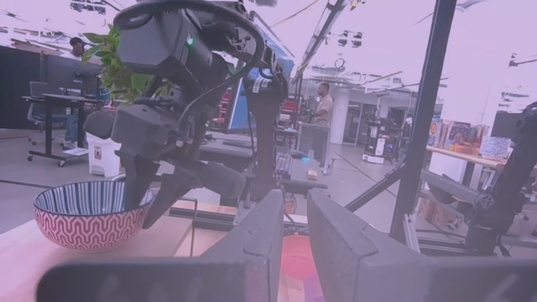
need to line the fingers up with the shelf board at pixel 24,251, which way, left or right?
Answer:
left
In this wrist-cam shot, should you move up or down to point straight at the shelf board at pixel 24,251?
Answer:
down
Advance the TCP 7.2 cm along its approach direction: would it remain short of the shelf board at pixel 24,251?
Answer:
Yes.
